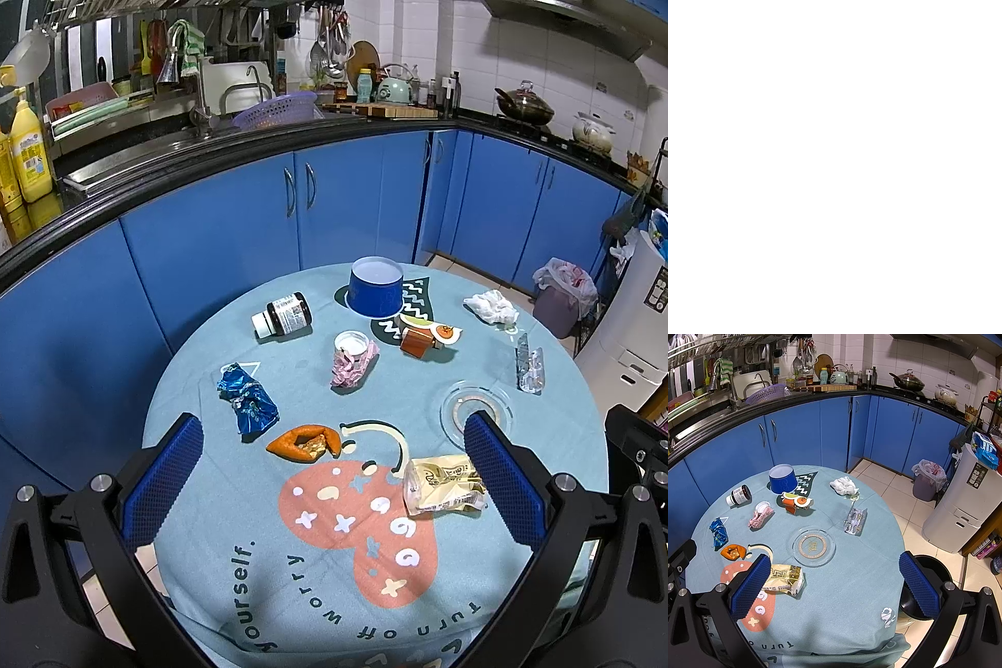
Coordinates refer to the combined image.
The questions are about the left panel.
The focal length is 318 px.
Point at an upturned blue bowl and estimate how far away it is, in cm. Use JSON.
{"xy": [377, 286], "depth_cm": 40.1}
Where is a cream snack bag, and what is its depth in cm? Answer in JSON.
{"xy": [440, 483], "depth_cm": 23.4}
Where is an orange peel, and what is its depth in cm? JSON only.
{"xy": [304, 442], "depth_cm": 28.7}
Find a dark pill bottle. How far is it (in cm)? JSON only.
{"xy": [282, 320], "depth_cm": 37.7}
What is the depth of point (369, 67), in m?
1.219
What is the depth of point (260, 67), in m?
0.787
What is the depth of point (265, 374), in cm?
35.9
